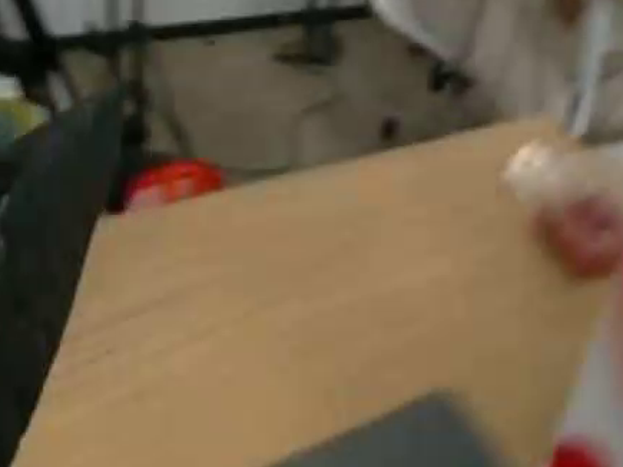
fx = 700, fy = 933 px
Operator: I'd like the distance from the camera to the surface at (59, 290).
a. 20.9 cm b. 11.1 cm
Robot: b
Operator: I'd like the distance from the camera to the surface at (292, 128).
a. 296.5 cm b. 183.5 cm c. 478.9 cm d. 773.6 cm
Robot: a
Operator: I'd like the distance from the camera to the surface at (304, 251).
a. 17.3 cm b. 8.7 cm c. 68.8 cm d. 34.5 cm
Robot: c
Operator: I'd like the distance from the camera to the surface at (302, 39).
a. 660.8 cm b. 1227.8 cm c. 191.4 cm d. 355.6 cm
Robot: d
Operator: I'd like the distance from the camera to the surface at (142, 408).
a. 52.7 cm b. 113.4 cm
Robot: a
